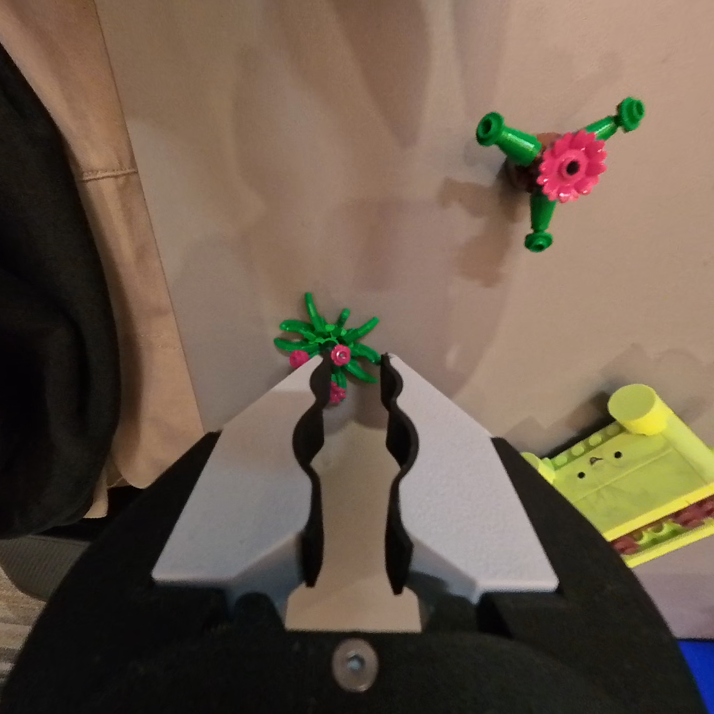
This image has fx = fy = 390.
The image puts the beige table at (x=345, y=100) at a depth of 13.1 centimetres.
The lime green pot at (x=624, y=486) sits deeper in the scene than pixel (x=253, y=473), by 6.2 centimetres.
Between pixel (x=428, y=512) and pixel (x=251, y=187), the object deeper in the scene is pixel (x=251, y=187).
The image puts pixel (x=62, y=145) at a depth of 16.3 centimetres.
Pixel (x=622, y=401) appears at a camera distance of 14.9 centimetres.
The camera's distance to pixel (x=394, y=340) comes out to 16.5 centimetres.
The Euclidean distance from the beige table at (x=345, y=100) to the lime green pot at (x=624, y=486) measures 16.6 centimetres.
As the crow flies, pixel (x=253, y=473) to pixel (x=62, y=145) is 16.3 centimetres.
